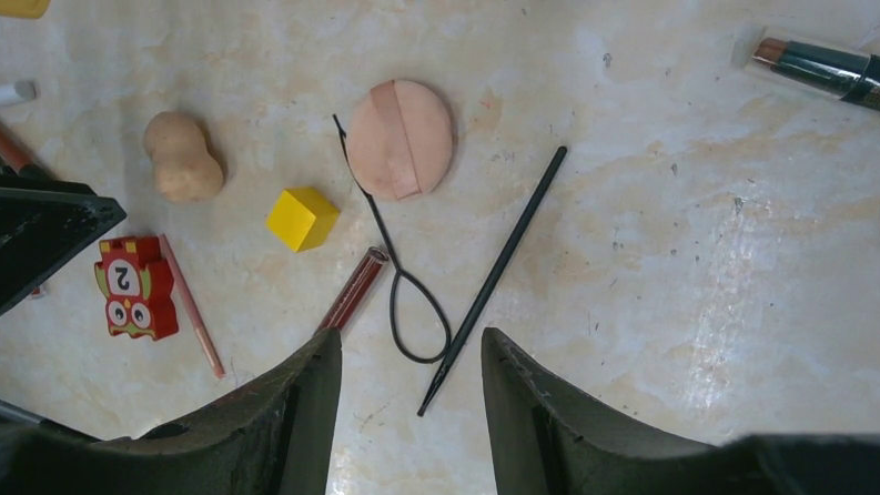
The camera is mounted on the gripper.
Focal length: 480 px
The side offset from the fingertips to the black stick at pixel 495,278 works out to four centimetres right.
Relative to the end effector, the red-brown pencil at pixel 351,290 falls on the left.
The camera sees the black stick at pixel 495,278 at a depth of twenty-five centimetres.
From the end effector fingertips to the round peach puff at pixel 402,139 it is thirteen centimetres.
